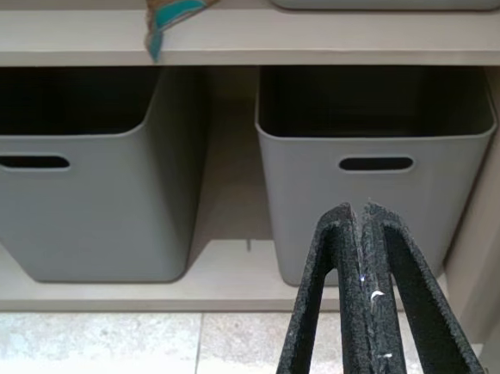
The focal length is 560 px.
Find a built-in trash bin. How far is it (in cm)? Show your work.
Position in the image: (362, 142)
Edge pixels: (265, 175), (475, 175)
Size in pixels = 475 - 265 = 210 px
Actual size ≈ 23.4 cm
Distance from the camera = focal length × actual size / size in pixels = 560 × 23.4 / 210 = 62.4 cm
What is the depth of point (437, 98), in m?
0.786
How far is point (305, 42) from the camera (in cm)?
49.8
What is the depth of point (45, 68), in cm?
83.6
